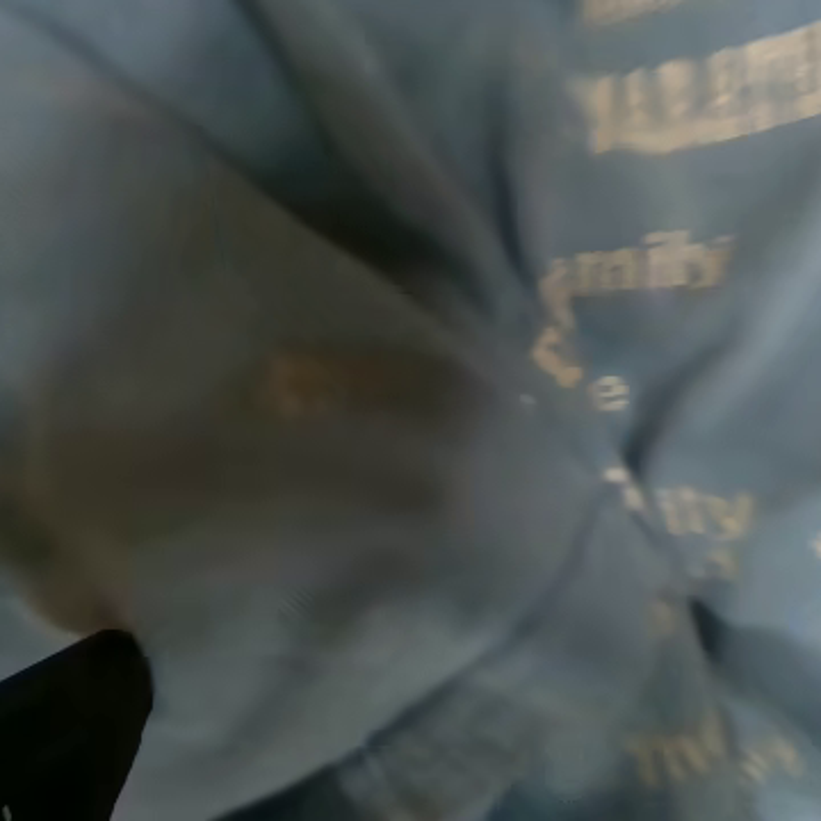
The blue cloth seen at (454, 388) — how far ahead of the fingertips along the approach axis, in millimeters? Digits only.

34

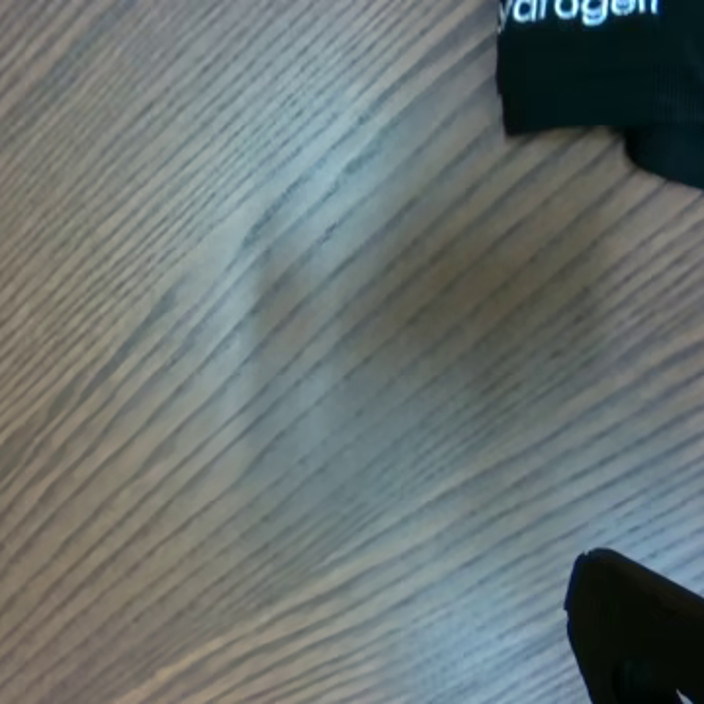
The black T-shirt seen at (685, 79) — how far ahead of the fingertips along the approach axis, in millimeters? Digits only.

122

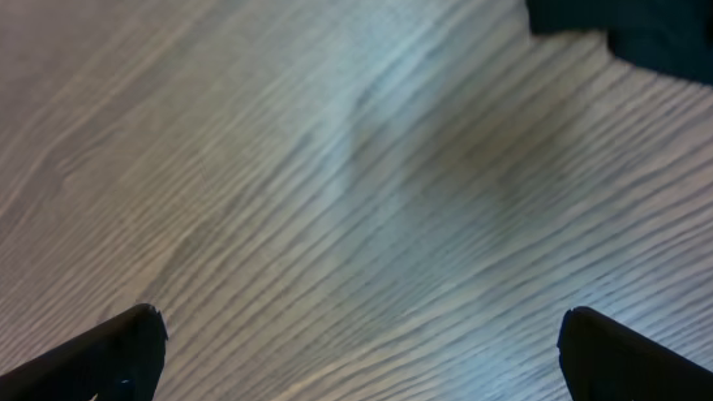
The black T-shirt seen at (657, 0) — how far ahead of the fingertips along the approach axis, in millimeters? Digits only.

129

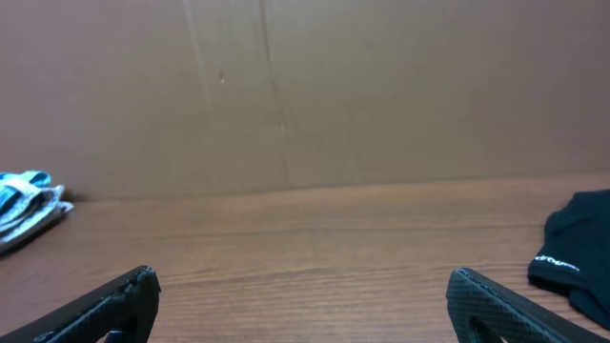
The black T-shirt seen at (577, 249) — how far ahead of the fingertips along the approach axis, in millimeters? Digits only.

214

